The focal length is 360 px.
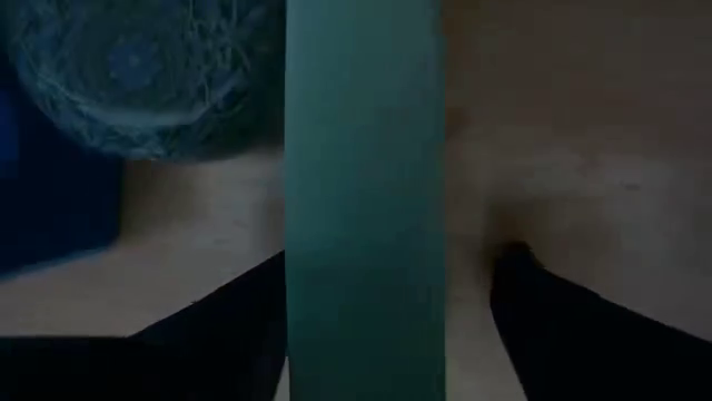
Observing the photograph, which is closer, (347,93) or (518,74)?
(347,93)

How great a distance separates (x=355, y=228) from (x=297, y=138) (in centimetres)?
2.0

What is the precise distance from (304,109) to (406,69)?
0.066ft

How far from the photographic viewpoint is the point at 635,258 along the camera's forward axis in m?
0.101

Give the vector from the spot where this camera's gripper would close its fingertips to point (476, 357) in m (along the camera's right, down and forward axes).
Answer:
(0.026, 0.030, 0.002)

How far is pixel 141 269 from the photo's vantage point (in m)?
0.124

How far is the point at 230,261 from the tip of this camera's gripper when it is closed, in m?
0.054

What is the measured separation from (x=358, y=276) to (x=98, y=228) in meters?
0.093

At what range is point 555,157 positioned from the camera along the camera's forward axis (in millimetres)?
100

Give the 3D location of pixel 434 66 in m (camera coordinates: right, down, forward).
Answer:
(0.014, -0.025, 0.066)

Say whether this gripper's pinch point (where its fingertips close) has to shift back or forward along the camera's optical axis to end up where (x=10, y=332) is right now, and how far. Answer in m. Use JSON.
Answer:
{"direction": "forward", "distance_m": 0.027}

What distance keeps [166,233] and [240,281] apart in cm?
5.7

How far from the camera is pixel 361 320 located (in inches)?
2.64

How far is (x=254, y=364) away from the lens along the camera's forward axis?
70mm

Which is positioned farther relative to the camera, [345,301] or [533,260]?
[533,260]

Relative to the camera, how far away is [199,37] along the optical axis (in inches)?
2.72

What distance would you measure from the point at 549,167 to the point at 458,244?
1.31 inches

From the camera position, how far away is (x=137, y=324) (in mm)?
128

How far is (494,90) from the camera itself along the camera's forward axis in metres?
0.100

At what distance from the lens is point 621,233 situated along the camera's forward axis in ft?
0.329

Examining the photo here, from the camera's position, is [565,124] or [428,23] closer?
[428,23]

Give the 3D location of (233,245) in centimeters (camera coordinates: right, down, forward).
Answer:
(-4.1, 1.4, 11.8)

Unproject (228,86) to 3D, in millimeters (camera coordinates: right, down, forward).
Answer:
(-25, -23, 71)

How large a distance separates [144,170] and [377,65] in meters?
0.093

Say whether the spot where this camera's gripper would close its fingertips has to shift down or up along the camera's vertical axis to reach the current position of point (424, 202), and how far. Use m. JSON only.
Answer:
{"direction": "up", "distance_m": 0.019}
